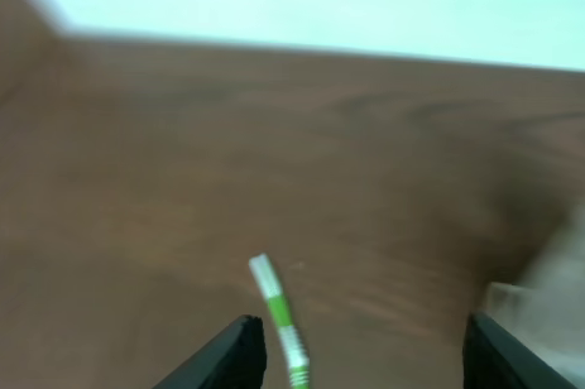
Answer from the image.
fingertips—the green toothbrush distance, in centimetres? Use a full sentence. The separation between the fingertips and the green toothbrush measures 34.6 cm.
